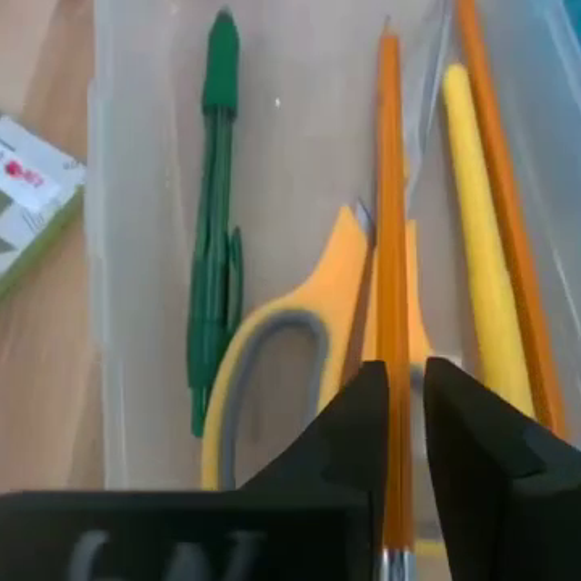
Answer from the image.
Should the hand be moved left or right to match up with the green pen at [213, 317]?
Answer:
Left.
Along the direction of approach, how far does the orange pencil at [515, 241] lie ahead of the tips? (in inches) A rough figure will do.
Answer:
2 inches.
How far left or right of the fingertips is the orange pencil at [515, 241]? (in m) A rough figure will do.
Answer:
Right: 0.04 meters.
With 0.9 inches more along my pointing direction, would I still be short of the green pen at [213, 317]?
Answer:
Yes.
